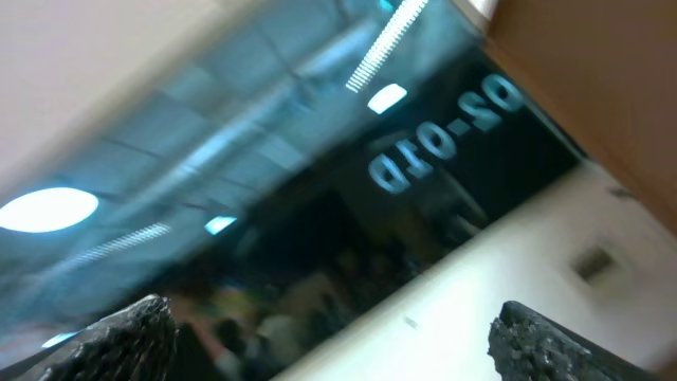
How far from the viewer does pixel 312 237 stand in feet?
3.18

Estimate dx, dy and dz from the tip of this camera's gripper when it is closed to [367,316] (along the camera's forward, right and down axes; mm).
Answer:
(761, 80, 283)

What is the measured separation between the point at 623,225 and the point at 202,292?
1098 mm

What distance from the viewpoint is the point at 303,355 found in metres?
0.90

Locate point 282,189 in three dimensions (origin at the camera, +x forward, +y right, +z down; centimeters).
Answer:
(101.9, -15.6, 0.1)

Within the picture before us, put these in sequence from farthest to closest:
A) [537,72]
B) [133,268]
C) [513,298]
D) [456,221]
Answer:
[133,268] > [456,221] > [513,298] > [537,72]

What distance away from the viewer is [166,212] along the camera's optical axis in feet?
3.57

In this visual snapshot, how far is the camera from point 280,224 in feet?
3.29

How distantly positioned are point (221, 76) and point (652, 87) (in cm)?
99.3

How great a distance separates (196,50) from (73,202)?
576 mm

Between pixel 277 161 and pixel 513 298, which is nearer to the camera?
pixel 513 298

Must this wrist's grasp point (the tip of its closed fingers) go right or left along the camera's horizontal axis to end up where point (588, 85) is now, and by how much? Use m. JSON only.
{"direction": "right", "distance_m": 0.467}

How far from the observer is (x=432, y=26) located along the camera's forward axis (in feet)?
3.28

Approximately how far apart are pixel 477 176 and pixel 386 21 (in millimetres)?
548

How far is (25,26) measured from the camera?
71.3cm

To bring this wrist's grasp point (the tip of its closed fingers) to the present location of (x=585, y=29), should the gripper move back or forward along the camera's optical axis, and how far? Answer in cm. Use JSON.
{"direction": "forward", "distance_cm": 45.3}

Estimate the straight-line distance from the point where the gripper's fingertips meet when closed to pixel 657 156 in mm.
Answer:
776

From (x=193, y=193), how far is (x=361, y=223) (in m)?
0.55

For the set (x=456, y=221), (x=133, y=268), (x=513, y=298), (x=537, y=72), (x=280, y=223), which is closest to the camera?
(x=537, y=72)

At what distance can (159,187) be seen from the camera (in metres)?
1.10

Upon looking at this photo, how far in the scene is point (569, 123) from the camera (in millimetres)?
761

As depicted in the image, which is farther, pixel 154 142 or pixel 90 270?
pixel 90 270

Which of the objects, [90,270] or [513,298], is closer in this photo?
[513,298]

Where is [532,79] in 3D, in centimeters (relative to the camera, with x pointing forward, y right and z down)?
(76.7, 44.4, -24.7)

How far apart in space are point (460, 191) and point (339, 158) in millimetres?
344

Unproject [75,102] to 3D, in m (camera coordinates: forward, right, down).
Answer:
(0.826, -0.632, -0.213)

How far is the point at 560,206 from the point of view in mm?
786
